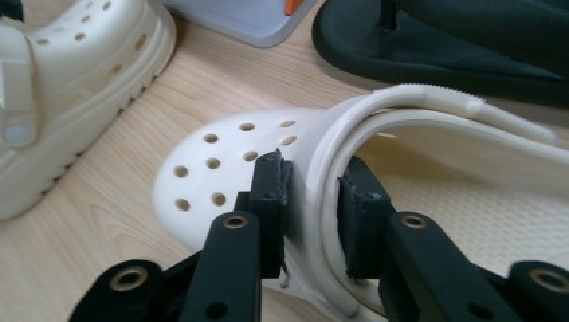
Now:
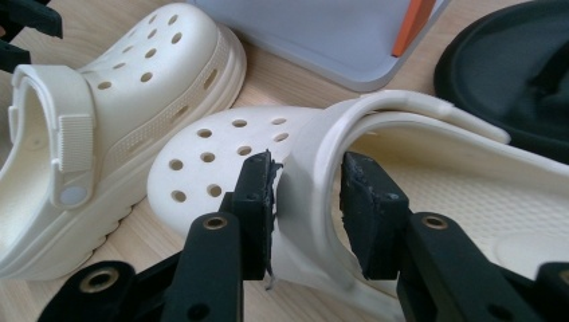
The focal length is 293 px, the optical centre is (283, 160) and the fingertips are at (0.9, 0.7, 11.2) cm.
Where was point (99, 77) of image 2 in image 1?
[39, 36]
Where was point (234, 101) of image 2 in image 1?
[166, 64]
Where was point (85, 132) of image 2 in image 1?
[23, 77]
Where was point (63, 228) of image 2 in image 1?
[12, 166]
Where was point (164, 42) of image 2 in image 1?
[96, 9]
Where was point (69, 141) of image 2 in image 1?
[9, 83]
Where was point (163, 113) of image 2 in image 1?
[98, 69]
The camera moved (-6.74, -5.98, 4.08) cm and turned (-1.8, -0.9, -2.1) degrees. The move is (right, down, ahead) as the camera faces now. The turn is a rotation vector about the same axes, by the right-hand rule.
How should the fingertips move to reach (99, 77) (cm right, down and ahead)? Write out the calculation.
Same point in image 1: (39, 36)
Lens distortion: small
Corrected for the turn = (39, 36) rotated by (1.8, 0.9, 2.1) degrees = (48, 18)
Parallax in y = 18 - 77 = -59 px
Pixels from centre = 18 - 160 = -142 px
Depth = (focal length * move down - pixels from centre * move ahead) / parallax = (293 * (-5.98) - (-142) * 4.08) / (-59) = (-1752.14 - (-579.36)) / (-59) = -1172.78 / (-59) = 19.9 cm
Right of the camera ≈ -12.7 cm
Down from the camera ≈ -5.7 cm
From the fingertips = (right, down, depth) - fingertips = (-12.7, -5.7, 19.9) - (0.9, 0.7, 11.2) = (-13.6, -6.4, 8.7) cm
Between the fingers? no
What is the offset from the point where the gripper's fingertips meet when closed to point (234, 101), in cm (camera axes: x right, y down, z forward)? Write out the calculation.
Same point in image 1: (166, 64)
Lens distortion: small
Corrected for the turn = (166, 64) rotated by (1.8, 0.9, 2.1) degrees = (174, 50)
Parallax in x = 174 - 234 = -60 px
Pixels from centre = 174 - 283 = -109 px
Depth = (focal length * move right - pixels from centre * move ahead) / parallax = (293 * (-6.74) - (-109) * 4.08) / (-60) = (-1974.82 - (-444.72)) / (-60) = -1530.1 / (-60) = 25.5 cm
Right of the camera = (x - centre x) * depth / focal length = (234 - 283) * 25.5 / 293 = -4.3 cm
Down from the camera = (y - centre y) * depth / focal length = (101 - 160) * 25.5 / 293 = -5.1 cm
From the fingertips = (right, down, depth) - fingertips = (-4.3, -5.1, 25.5) - (0.9, 0.7, 11.2) = (-5.2, -5.8, 14.3) cm
Between the fingers? no
